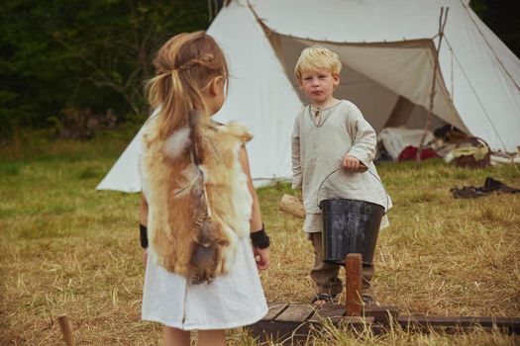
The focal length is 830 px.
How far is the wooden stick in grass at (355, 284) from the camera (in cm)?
305.3
